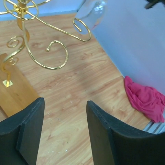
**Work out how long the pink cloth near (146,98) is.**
9 in.

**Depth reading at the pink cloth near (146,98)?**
27 in.

